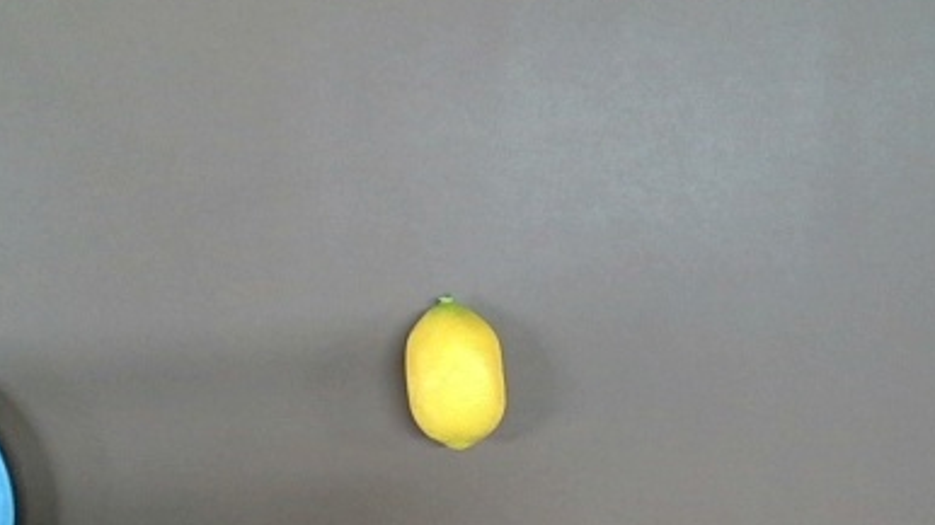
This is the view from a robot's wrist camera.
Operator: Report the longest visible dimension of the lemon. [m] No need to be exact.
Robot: 0.09
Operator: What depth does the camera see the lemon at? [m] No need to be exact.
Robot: 0.54
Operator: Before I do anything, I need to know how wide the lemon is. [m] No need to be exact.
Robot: 0.06
